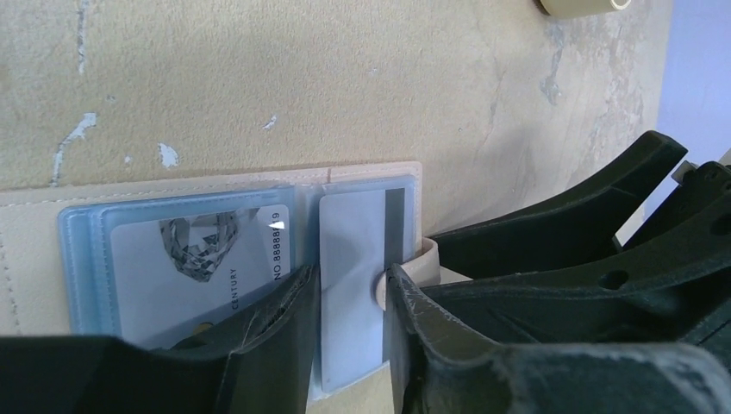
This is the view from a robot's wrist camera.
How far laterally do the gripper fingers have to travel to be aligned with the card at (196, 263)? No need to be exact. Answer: Estimate: 5 centimeters to the left.
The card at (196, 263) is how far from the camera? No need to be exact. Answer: It's roughly 12 centimeters from the lens.
